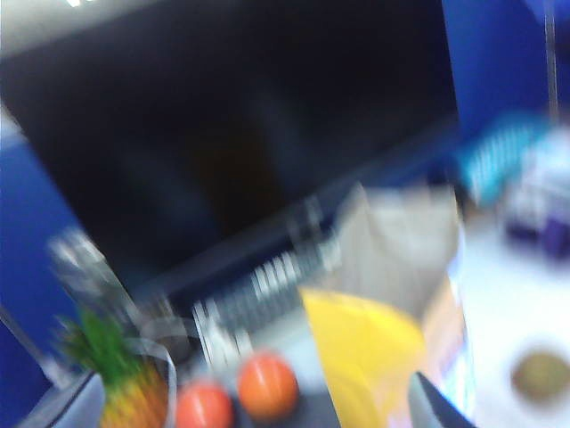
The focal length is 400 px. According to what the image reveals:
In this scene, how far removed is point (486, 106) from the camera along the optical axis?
0.890m

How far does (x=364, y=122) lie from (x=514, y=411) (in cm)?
43.6

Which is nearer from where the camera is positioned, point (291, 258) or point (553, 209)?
point (553, 209)

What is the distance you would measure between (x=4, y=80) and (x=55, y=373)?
20.27 inches

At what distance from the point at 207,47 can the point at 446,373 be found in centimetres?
45.6

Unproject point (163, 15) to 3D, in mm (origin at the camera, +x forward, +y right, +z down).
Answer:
(491, -156, -241)

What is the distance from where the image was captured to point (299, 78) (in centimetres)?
58.0

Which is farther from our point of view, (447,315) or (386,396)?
(386,396)

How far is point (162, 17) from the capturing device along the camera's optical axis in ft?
1.612

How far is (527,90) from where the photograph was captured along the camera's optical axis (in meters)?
0.915

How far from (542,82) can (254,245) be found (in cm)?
77.5

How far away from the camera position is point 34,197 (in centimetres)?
63.4

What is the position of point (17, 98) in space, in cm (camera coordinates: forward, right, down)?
(46.7, -31.7, -13.4)

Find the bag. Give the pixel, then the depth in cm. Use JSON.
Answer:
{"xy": [374, 356], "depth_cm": 30.8}

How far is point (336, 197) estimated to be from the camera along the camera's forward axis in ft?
2.199

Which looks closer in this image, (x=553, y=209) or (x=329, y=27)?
(x=329, y=27)

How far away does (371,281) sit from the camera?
1.315ft

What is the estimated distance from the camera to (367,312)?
0.292 meters
